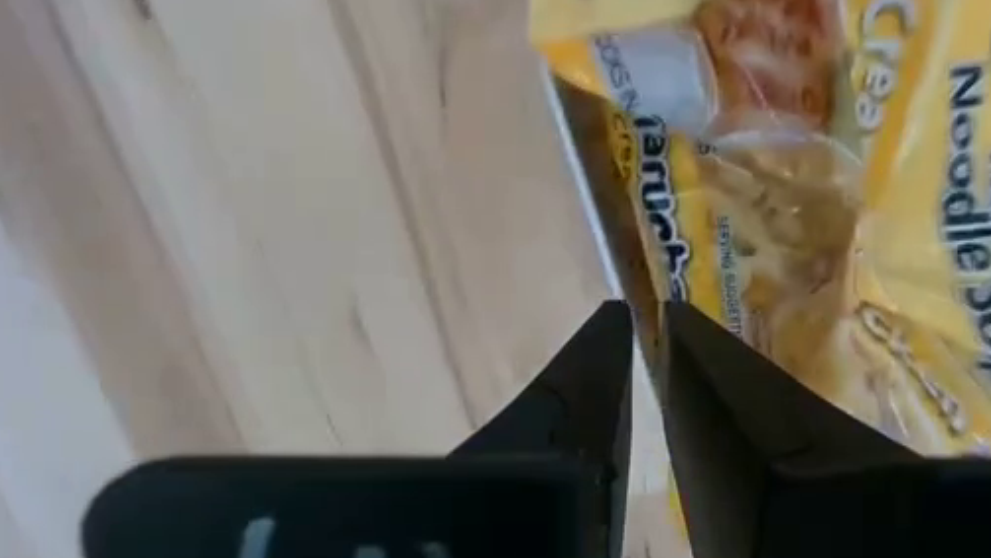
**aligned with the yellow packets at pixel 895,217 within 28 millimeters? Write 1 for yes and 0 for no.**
0

